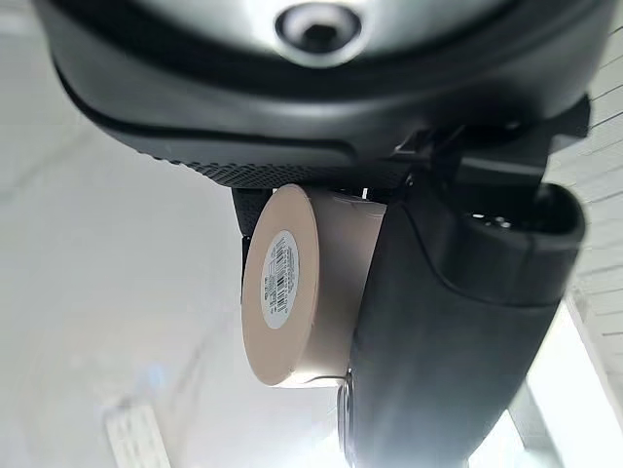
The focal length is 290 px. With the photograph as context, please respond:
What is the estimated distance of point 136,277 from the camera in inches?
22.38

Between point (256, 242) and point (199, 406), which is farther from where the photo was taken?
point (199, 406)

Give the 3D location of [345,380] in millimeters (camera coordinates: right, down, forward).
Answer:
(5, 37, 79)

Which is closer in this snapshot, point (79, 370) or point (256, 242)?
point (256, 242)

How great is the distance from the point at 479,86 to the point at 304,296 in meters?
0.058

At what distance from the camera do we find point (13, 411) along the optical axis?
40.6 centimetres

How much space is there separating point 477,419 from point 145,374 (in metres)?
0.621

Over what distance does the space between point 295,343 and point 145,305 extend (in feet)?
1.964

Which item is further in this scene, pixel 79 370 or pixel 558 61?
pixel 79 370

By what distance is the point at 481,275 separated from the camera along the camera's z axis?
0.052m

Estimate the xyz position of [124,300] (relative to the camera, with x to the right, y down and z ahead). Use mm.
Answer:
(-374, 104, 544)

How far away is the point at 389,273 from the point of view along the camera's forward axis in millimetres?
61

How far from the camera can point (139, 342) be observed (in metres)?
0.539

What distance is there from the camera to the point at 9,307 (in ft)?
1.441

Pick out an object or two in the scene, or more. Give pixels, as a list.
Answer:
- small label [279,278]

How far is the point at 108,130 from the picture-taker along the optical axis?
0.187 feet

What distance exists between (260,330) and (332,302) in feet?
0.108

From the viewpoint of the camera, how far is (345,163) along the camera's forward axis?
6.4 cm
